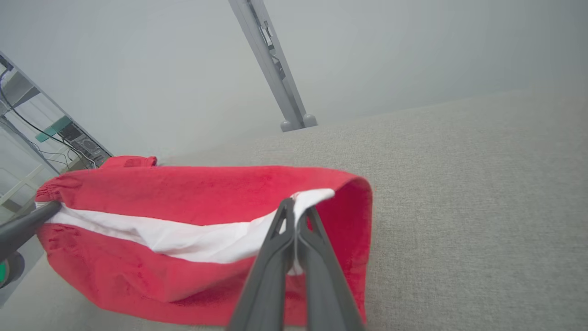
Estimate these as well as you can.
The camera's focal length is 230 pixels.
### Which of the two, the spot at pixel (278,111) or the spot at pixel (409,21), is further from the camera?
spot at pixel (278,111)

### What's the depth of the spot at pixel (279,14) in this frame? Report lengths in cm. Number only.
50.9

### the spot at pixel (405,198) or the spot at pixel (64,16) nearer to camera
spot at pixel (405,198)

